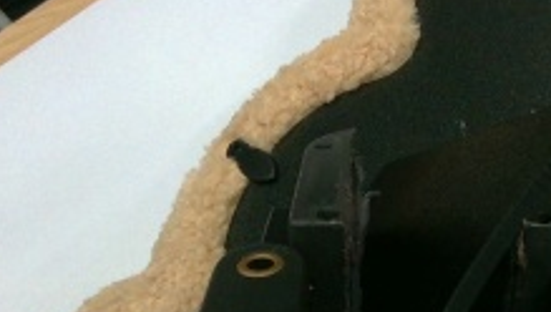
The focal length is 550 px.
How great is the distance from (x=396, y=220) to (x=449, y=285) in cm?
2.3

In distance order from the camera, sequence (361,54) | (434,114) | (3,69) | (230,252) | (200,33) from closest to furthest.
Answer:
1. (230,252)
2. (434,114)
3. (361,54)
4. (200,33)
5. (3,69)

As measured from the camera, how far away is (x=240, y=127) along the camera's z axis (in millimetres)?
151

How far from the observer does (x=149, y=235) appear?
0.219m

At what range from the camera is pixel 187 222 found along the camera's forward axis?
140 mm

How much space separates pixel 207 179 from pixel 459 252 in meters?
0.086

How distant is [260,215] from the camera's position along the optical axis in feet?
0.432

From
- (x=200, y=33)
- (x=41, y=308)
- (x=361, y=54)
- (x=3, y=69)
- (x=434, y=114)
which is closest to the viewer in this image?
(x=434, y=114)

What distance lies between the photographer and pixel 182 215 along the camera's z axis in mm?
143

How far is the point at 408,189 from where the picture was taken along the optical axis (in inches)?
3.66

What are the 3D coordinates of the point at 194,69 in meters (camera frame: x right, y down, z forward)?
(-0.038, -0.042, 0.277)

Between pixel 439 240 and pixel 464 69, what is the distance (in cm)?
6.5

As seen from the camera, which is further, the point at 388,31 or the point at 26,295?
the point at 26,295

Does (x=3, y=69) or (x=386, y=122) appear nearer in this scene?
(x=386, y=122)

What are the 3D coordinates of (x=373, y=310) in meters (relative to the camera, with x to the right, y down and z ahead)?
(0.015, 0.024, 0.081)

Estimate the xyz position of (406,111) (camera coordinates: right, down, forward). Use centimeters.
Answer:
(3.1, -1.0, 12.8)

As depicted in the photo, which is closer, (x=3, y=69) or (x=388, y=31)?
(x=388, y=31)

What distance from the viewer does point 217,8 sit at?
12.00 inches

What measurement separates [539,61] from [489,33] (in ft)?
0.061

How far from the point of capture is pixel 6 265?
238mm

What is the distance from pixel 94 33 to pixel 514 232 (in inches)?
12.11

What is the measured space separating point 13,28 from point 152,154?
198 millimetres

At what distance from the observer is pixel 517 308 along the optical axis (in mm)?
74
